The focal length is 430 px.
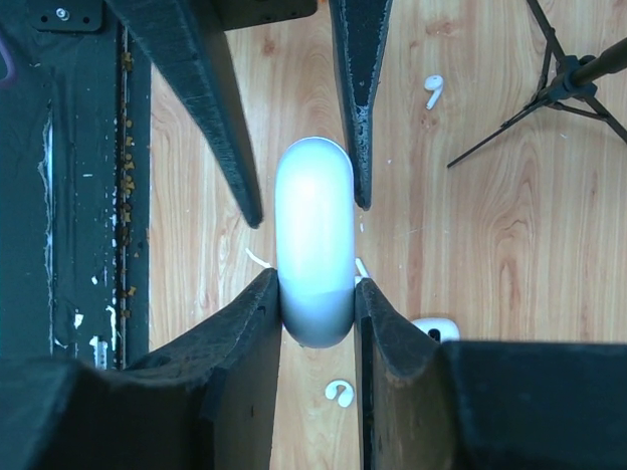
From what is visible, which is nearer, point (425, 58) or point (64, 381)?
point (64, 381)

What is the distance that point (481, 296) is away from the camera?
425mm

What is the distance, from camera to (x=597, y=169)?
0.412 meters

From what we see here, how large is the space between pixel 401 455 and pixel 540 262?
423 mm

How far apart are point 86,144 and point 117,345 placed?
0.205m

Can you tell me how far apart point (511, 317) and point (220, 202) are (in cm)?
31.4

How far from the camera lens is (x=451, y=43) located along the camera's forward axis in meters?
0.413

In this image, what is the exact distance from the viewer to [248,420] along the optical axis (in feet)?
0.282

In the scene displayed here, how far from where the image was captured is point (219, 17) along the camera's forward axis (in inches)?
6.27

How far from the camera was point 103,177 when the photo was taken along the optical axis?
437mm

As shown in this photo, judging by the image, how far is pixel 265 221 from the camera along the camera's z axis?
1.417 feet

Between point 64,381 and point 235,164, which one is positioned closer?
point 64,381

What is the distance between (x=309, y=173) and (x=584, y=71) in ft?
1.008

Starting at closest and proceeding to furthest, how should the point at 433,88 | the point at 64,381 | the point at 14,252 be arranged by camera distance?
the point at 64,381
the point at 433,88
the point at 14,252

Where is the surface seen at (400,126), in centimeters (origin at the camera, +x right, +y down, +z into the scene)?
(8.6, -10.8, 42.0)

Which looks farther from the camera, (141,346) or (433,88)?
(141,346)

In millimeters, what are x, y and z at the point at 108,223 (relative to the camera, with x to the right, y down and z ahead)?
(-205, -12, 440)

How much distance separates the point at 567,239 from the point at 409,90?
0.217 m

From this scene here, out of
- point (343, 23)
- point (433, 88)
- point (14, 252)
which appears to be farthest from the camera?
point (14, 252)

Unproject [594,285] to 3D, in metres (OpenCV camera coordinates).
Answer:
(0.284, 0.051, 0.418)

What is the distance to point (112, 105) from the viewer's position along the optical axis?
1.423 ft

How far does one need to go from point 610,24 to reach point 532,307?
0.954 feet

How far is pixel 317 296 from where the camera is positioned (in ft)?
0.413
